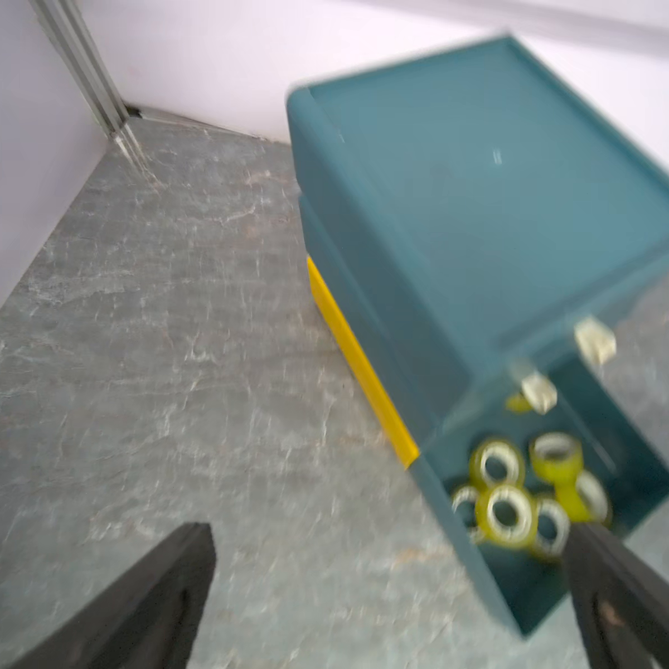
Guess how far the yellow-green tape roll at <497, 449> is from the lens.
0.35 metres

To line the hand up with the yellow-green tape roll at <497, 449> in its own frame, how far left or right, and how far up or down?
right 0.11 metres, down 0.17 metres

